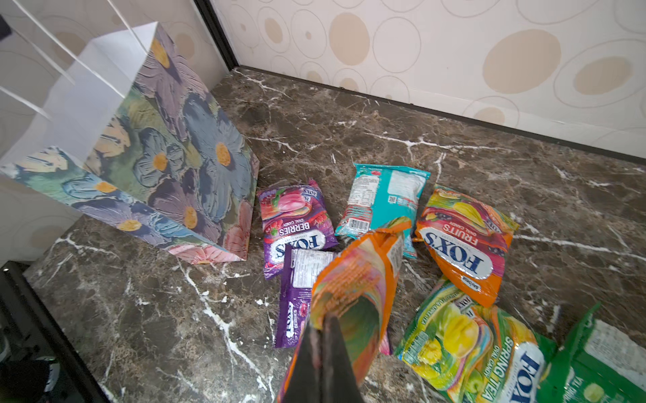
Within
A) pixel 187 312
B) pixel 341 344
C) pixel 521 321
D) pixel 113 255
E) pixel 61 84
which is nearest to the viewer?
pixel 341 344

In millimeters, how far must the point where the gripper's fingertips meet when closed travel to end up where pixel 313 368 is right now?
29

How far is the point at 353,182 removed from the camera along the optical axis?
44.9 cm

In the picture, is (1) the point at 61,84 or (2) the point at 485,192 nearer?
(1) the point at 61,84

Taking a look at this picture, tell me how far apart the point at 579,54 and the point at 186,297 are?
737 millimetres

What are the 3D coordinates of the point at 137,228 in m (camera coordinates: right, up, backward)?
(-0.246, -0.036, -0.299)

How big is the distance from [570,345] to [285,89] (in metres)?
0.700

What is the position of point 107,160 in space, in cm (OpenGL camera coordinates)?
(-18.2, 3.1, -19.1)

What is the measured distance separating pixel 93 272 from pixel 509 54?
0.870 metres

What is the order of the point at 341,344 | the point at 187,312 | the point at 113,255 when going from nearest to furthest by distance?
the point at 341,344 < the point at 187,312 < the point at 113,255

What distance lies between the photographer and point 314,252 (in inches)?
14.26

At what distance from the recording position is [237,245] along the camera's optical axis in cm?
37.8

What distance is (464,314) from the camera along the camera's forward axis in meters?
0.292

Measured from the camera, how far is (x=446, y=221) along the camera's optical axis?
333 millimetres

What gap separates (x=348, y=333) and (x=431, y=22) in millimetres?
523

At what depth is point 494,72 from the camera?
1.393ft

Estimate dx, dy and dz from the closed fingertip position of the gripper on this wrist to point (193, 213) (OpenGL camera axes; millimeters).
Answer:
(-160, 34, -186)

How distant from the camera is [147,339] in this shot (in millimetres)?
368

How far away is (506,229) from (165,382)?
0.553m

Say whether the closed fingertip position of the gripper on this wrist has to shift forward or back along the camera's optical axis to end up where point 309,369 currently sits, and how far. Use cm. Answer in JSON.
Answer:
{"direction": "back", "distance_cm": 2.9}

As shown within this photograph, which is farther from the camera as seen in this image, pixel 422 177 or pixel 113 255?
pixel 113 255

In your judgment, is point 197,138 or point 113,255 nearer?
point 197,138

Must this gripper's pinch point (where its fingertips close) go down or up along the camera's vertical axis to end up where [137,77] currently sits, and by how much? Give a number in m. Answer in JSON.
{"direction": "up", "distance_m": 0.164}

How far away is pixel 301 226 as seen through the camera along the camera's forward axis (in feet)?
1.268

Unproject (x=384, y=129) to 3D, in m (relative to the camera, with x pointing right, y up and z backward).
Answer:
(0.136, 0.145, -0.502)

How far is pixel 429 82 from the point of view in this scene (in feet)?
1.637

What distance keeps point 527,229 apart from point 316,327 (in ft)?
1.387
